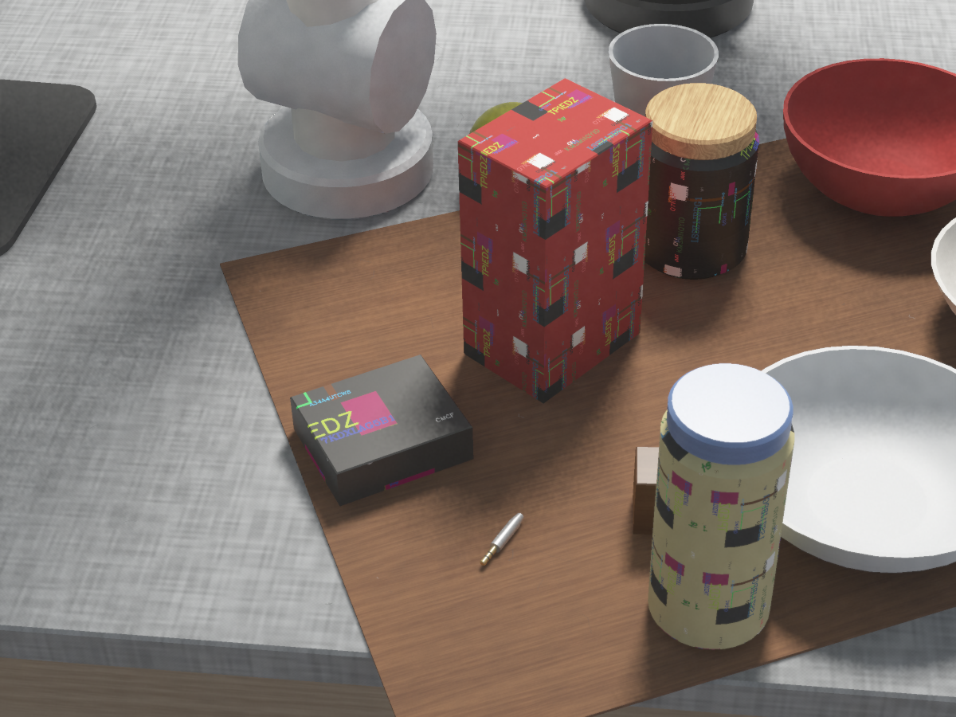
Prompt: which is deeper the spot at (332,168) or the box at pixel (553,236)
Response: The spot at (332,168)

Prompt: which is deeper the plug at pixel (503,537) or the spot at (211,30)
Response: The spot at (211,30)

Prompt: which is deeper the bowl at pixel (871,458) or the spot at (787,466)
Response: The bowl at pixel (871,458)

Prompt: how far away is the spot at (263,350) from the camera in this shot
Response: 1.092 metres

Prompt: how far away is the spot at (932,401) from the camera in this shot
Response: 1.008 metres

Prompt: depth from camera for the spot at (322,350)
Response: 1.092 metres

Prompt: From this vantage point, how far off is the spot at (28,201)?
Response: 1.207 metres

